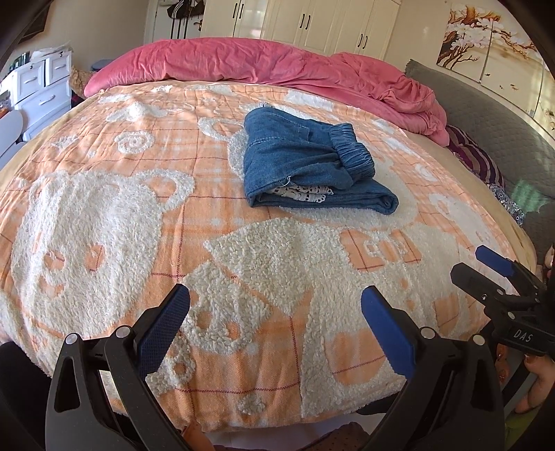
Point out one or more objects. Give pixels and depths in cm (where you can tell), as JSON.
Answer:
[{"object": "crumpled pink duvet", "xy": [263, 66], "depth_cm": 64.5}, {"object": "grey headboard", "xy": [492, 115]}]

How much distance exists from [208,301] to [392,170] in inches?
14.98

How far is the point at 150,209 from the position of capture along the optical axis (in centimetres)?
16.7

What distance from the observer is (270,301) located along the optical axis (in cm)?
14.0

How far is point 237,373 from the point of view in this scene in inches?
4.31

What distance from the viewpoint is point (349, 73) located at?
703 millimetres

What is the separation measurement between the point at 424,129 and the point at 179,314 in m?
1.207

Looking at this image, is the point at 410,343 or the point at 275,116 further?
the point at 275,116

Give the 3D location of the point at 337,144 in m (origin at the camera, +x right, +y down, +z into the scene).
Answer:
(0.070, -0.095, 0.220)

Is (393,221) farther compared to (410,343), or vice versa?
(393,221)

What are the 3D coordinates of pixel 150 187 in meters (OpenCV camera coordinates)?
(-0.126, -0.041, 0.186)

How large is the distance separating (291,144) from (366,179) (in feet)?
0.344

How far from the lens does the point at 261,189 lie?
173 mm

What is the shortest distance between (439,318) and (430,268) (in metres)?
0.059

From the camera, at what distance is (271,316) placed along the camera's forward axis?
134 millimetres

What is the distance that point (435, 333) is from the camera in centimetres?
5.9

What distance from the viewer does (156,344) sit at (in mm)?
67

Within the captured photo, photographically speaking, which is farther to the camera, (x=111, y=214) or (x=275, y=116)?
(x=275, y=116)
